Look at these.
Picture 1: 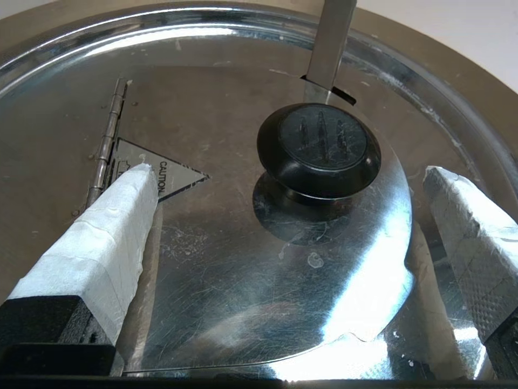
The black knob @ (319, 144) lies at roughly 5.1 in from the camera.
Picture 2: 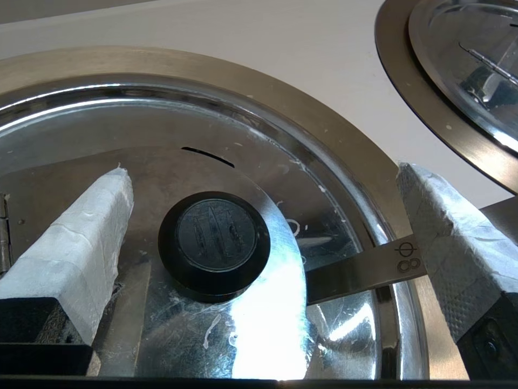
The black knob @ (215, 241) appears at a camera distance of 5.4 in.
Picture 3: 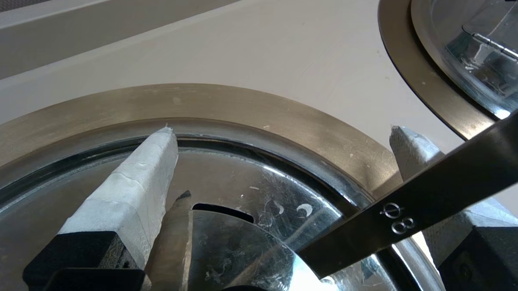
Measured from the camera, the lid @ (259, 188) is 5.7 in away.
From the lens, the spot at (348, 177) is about 5.7 in away.
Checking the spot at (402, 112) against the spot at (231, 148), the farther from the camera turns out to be the spot at (402, 112).
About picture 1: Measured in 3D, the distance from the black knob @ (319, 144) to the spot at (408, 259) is 2.1 in.
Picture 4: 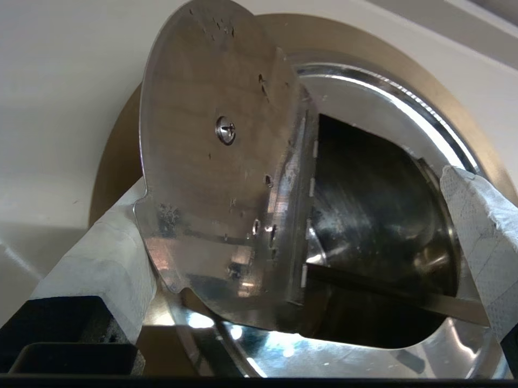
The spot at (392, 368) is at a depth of 7.0 in.
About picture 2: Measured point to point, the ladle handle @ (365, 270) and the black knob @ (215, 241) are 2.4 in apart.
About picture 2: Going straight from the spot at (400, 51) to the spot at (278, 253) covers 8.5 in.
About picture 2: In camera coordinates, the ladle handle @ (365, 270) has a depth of 5.6 in.
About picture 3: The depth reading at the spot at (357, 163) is 5.9 in.
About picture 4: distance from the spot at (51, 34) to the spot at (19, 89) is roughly 1.4 in
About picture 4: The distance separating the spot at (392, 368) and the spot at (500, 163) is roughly 7.7 in.
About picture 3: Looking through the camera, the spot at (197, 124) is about 6.2 in away.
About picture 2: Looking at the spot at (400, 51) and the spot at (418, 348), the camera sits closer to the spot at (418, 348).
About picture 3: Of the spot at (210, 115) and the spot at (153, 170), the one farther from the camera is the spot at (210, 115).
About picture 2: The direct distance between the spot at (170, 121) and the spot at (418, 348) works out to 6.5 in.
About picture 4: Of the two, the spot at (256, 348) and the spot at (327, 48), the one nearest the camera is the spot at (256, 348).
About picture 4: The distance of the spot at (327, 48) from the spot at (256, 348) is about 7.8 in.
